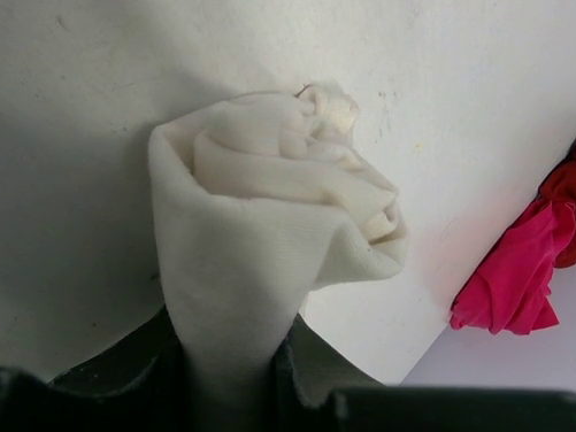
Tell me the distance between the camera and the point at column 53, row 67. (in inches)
3.3 in

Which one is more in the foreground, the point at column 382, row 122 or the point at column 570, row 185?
the point at column 382, row 122

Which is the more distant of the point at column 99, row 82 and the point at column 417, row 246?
the point at column 417, row 246

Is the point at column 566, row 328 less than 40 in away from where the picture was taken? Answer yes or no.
yes

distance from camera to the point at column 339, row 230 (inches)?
4.7 in

